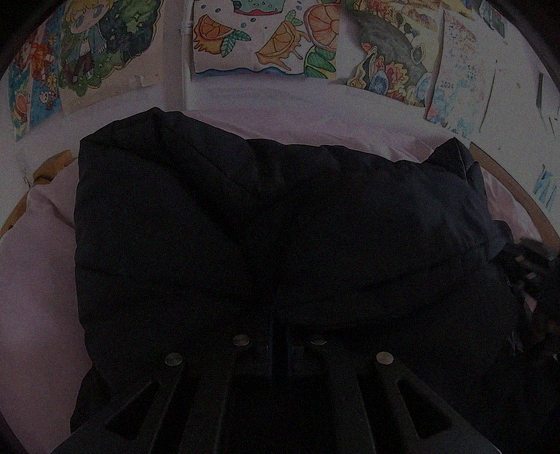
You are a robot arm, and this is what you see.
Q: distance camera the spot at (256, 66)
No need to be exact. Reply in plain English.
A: Seen from the camera, the spot at (256, 66) lies at a depth of 28 centimeters.
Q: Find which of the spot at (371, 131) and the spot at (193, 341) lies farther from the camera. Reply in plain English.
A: As for the spot at (371, 131) and the spot at (193, 341), the farther away is the spot at (371, 131).
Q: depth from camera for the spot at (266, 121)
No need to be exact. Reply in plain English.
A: The image puts the spot at (266, 121) at a depth of 27 centimeters.
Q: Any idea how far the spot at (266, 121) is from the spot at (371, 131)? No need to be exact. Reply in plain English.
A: Measured in 3D, the distance from the spot at (266, 121) to the spot at (371, 131) is 22 centimeters.
